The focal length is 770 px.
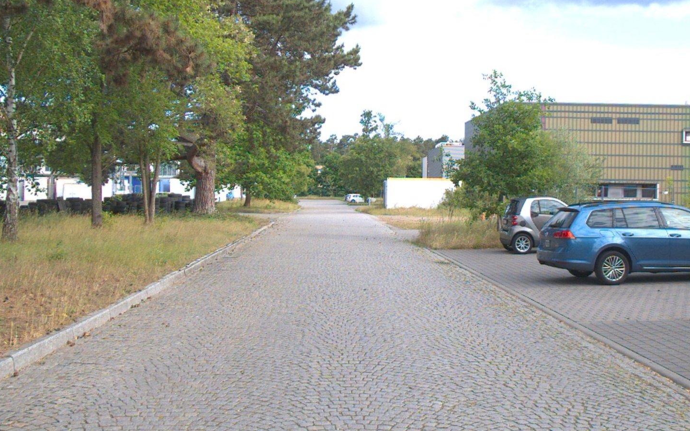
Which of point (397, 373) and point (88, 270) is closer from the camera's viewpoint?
point (397, 373)

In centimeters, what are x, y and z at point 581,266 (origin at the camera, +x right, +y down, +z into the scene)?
(444, 92, 1446)

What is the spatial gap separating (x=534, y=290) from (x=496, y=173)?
40.2 ft

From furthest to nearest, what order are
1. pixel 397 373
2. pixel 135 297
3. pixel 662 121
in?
1. pixel 662 121
2. pixel 135 297
3. pixel 397 373

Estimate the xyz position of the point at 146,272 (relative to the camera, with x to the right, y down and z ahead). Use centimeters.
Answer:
(-332, 91, 1306)

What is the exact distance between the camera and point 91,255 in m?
13.3

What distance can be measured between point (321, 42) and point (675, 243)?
19.2 metres

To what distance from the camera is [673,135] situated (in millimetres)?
77751

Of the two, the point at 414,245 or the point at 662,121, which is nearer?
the point at 414,245

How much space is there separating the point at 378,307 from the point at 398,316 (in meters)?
0.79

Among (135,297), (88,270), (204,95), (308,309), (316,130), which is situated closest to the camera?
(308,309)

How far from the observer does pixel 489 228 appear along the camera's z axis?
25202 millimetres

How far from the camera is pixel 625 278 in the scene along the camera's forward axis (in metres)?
14.7

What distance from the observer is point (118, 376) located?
667cm

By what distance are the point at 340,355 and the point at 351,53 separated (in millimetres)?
32324

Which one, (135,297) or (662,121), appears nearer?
(135,297)

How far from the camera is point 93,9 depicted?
11.4 metres

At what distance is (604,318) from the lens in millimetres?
10665

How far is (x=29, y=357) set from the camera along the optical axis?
7234 millimetres

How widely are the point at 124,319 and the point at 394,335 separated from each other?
3.68 meters

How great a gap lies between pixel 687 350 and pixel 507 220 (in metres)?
14.1

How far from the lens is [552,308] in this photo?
11.6m

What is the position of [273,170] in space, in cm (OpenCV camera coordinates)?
(-618, -374, 6717)
